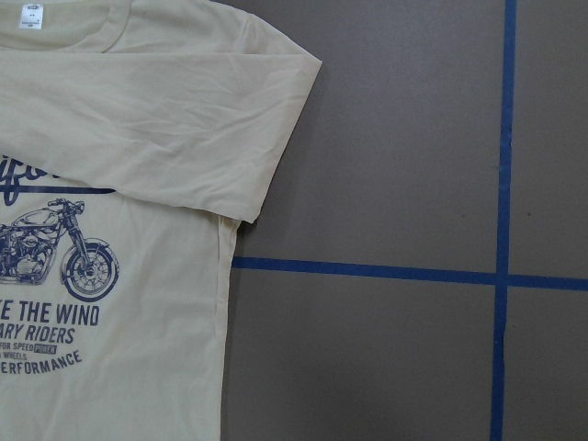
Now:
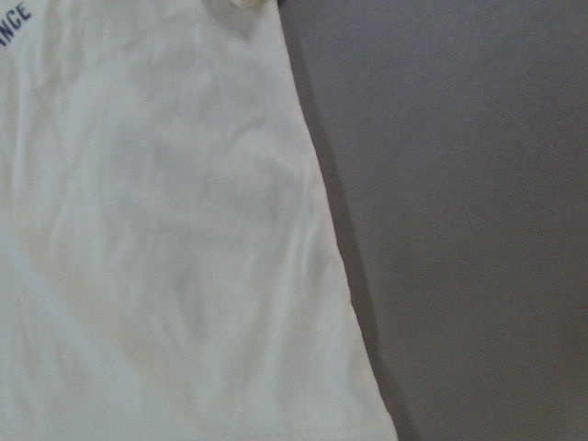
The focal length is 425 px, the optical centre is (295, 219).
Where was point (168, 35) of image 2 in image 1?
[159, 399]
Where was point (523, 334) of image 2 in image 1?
out of view
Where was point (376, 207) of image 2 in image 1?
out of view
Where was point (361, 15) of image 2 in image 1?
[260, 421]
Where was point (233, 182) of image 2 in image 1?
out of view
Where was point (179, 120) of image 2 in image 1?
out of view
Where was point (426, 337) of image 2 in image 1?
out of view
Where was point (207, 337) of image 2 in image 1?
out of view
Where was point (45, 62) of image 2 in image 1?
[81, 388]
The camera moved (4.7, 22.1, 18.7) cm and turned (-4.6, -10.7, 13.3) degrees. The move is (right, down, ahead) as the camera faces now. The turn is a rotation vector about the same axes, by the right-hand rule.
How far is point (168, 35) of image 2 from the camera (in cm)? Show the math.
Match in image 1: (159, 399)
Lens distortion: small
Without the rotation = (159, 399) rotated by (4.6, 10.7, -13.3) degrees = (282, 371)
Shift in y = 371 - 35 = 336 px
Pixels from centre = 371 - 219 = 152 px
Depth = (focal length * move down - pixels from centre * move ahead) / shift = (425 * 22.1 - 152 * 18.7) / 336 = (9392.5 - 2842.4) / 336 = 6550.1 / 336 = 19.5 cm
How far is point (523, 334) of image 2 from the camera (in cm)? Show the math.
Match in image 1: out of view, so can't triangulate
Estimated depth ≈ 16.5 cm
